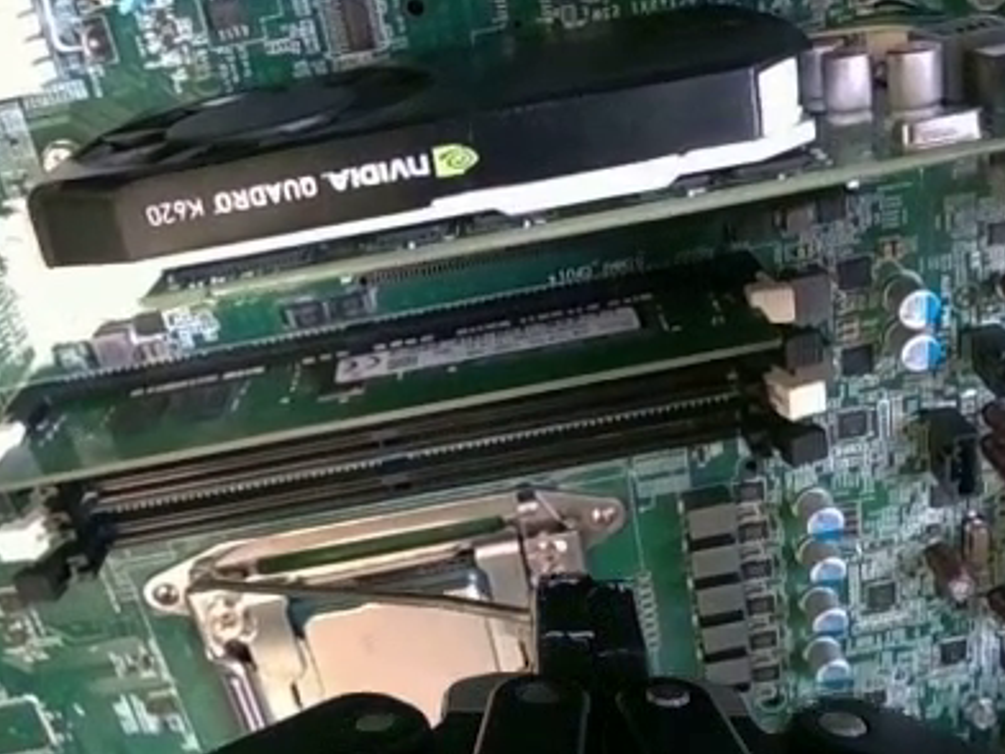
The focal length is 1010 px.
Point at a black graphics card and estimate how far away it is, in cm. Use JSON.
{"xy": [616, 108], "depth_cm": 10.8}
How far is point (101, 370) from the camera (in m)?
0.193
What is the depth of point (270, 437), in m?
0.163
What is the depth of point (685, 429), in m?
0.198
